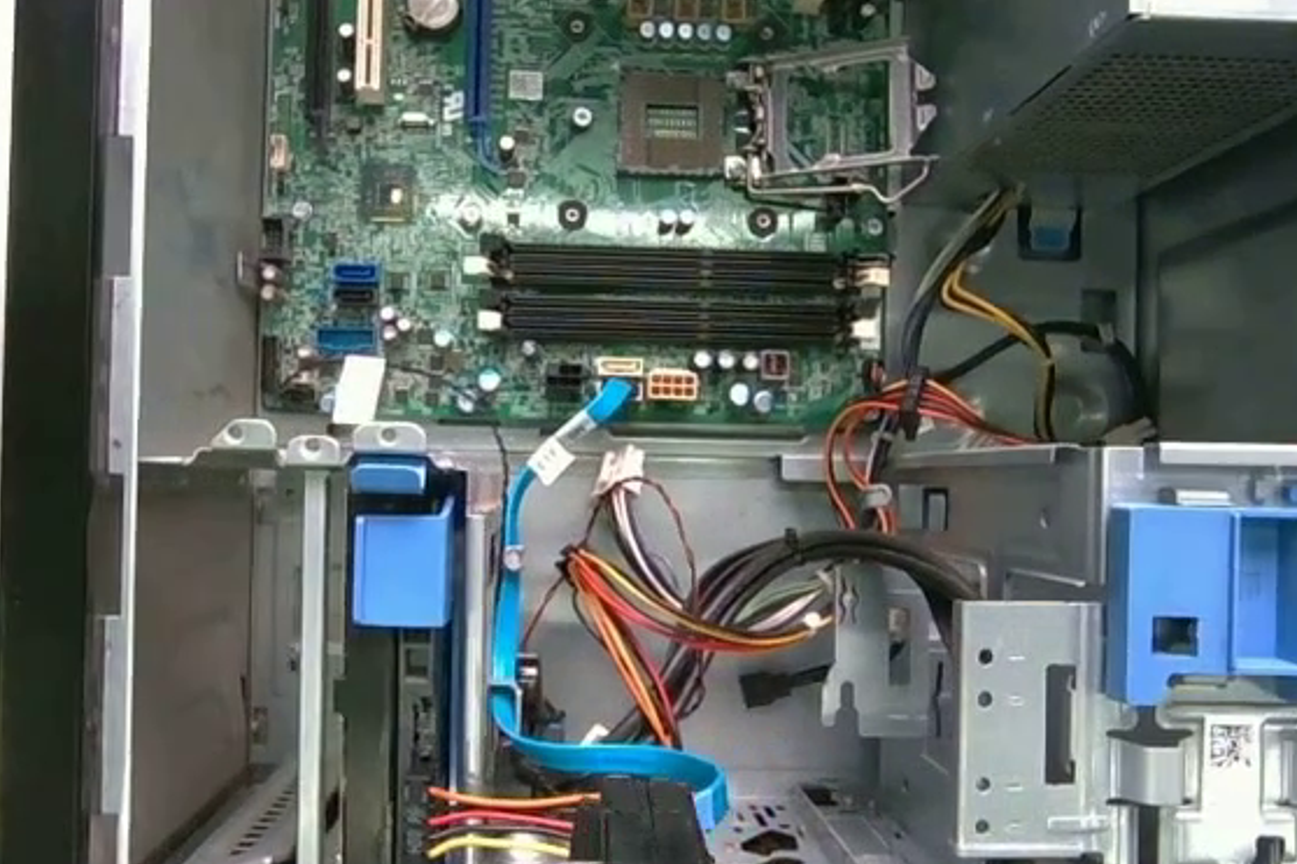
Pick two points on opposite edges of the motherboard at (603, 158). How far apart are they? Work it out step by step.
Physical size ≈ 23.7 cm
Endpoints: (268, 147), (894, 168)
Apparent size = √((894 - 268)² + (168 - 147)²) = 626 px
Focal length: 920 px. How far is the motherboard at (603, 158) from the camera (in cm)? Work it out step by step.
Depth = focal length · physical size / apparent size = 920 · 23.7 / 626 = 34.8 cm
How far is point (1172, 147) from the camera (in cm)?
30.5
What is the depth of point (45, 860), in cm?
19.7
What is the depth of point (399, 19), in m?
0.355
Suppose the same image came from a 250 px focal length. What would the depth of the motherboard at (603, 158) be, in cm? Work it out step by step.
Depth = focal length · physical size / apparent size = 250 · 23.7 / 626 = 9.5 cm
